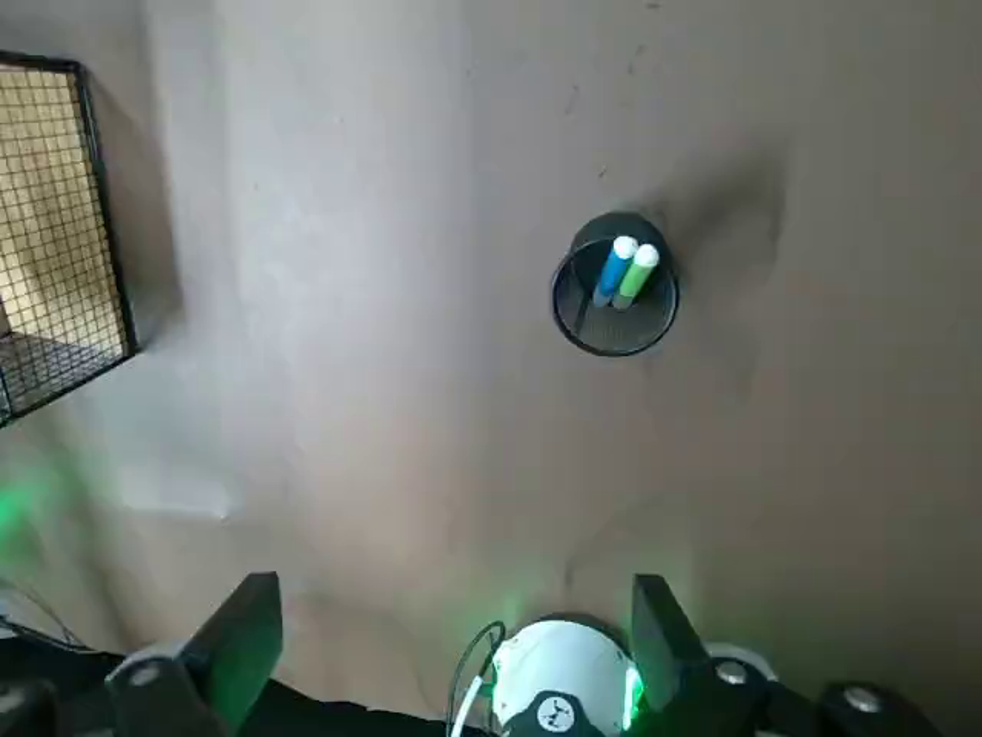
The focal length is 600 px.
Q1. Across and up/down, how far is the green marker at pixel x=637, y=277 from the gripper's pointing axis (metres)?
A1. right: 0.106 metres, up: 0.089 metres

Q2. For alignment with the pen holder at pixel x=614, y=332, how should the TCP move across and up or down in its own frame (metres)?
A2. right: 0.102 metres, up: 0.049 metres

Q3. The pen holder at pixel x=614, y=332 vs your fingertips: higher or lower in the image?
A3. higher

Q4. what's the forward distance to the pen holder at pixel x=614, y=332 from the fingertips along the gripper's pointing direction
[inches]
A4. 12.5 inches

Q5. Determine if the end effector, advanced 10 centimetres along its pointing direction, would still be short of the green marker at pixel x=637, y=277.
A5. yes

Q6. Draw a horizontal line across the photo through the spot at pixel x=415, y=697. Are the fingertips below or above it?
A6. above

